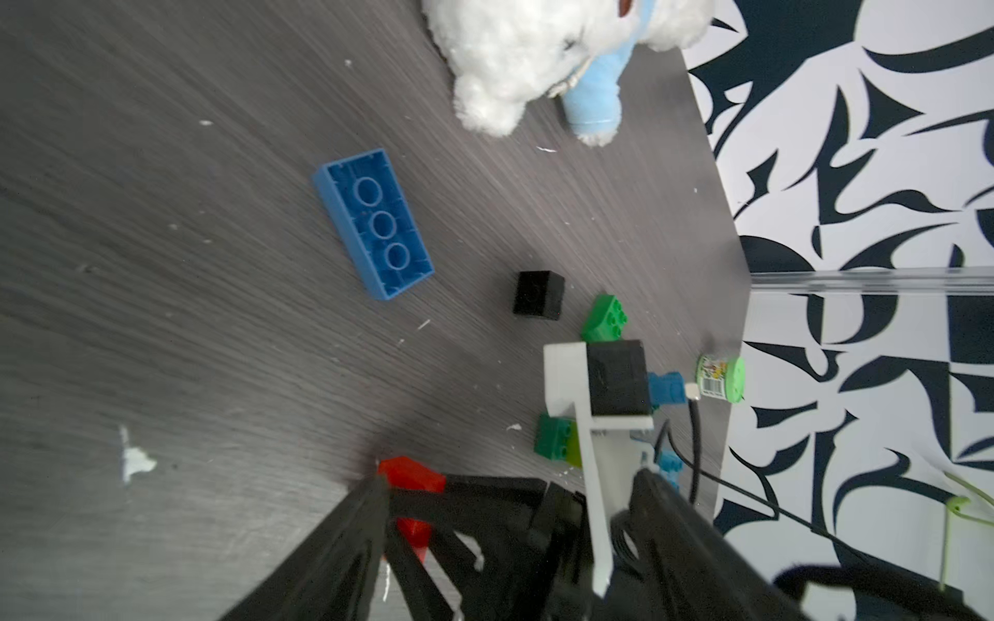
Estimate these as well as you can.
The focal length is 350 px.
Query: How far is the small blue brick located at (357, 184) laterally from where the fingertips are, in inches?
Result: 2.7 in to the left
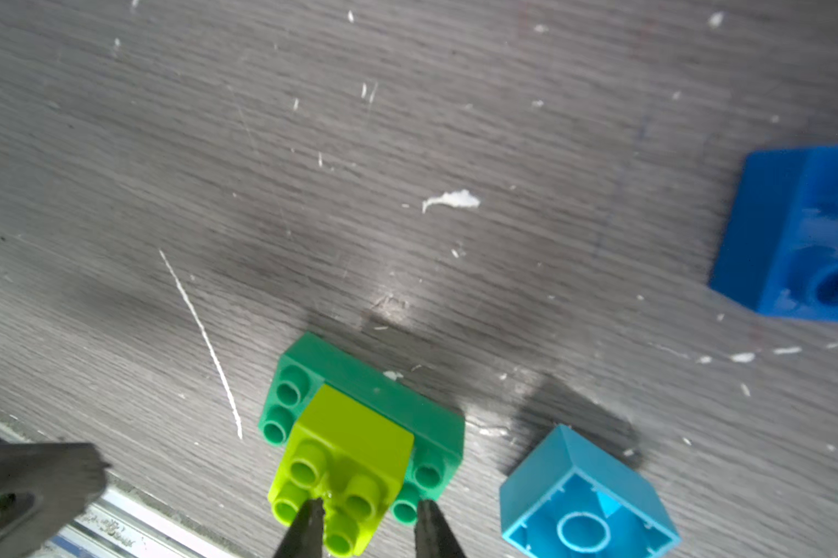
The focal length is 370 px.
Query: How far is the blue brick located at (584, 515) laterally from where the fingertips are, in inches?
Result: 2.3 in to the right
